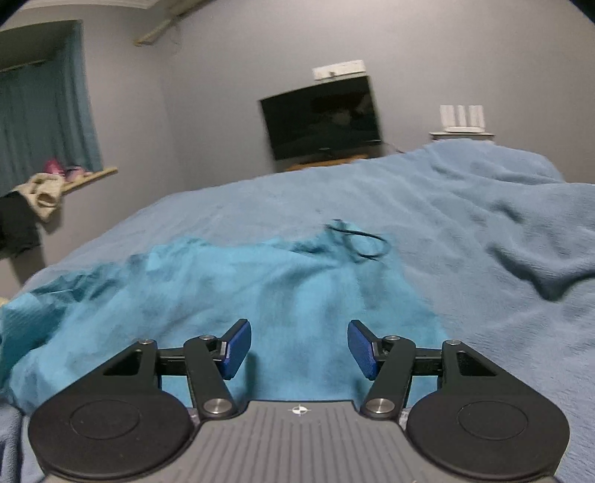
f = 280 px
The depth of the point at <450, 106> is 1.52 m.
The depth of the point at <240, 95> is 2.05 m.
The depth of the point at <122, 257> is 0.58 m.
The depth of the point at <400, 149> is 1.80 m.
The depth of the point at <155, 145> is 2.31 m.
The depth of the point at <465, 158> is 0.58 m.
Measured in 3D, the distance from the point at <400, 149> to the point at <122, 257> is 1.85 m.
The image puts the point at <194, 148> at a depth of 2.42 m.
